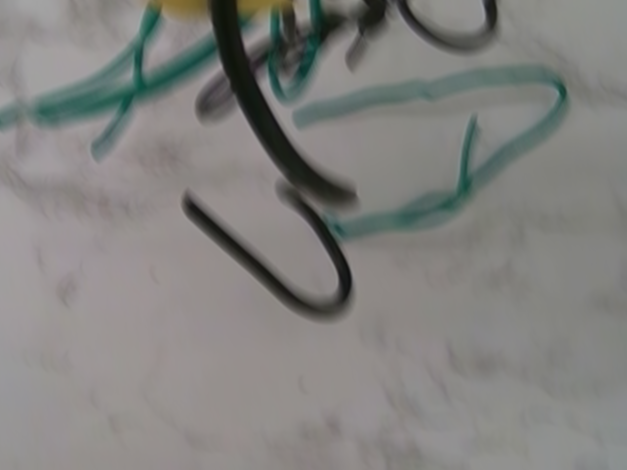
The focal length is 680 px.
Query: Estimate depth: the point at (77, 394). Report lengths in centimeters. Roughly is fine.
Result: 33 centimeters.
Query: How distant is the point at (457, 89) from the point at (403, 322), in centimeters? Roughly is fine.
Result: 10 centimeters.
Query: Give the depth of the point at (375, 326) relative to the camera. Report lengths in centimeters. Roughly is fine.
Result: 32 centimeters.
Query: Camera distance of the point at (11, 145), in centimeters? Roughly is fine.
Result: 30 centimeters.
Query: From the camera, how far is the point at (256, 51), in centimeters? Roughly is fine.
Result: 28 centimeters.
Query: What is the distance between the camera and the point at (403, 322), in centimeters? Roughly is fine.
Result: 31 centimeters.
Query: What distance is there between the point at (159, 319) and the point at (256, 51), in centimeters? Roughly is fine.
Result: 13 centimeters.
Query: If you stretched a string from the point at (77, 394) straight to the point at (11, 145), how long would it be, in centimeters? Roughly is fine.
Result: 13 centimeters.
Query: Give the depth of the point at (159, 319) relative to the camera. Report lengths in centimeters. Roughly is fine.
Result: 32 centimeters.
